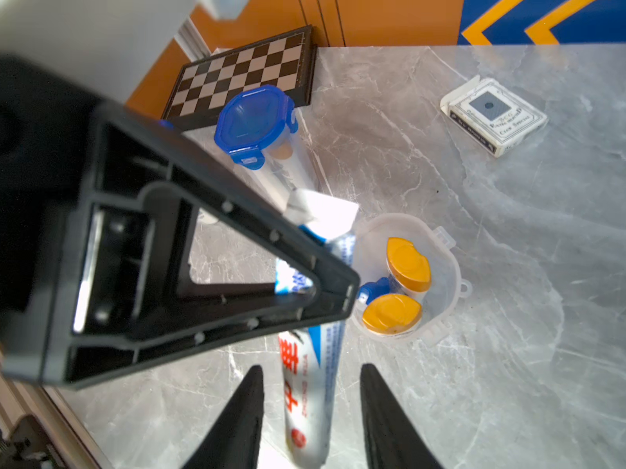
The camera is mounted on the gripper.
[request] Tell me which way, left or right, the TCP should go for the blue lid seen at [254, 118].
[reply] Hmm, left.
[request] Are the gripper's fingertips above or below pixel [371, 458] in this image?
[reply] The gripper's fingertips appear above pixel [371, 458] in the image.
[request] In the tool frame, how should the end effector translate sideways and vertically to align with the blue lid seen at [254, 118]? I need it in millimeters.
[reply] You'd move 64 mm to the left and 61 mm up.
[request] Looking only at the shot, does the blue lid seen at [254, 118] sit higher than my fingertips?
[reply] Yes.
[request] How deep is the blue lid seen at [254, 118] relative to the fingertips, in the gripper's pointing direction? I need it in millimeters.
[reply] The blue lid seen at [254, 118]: 233 mm.
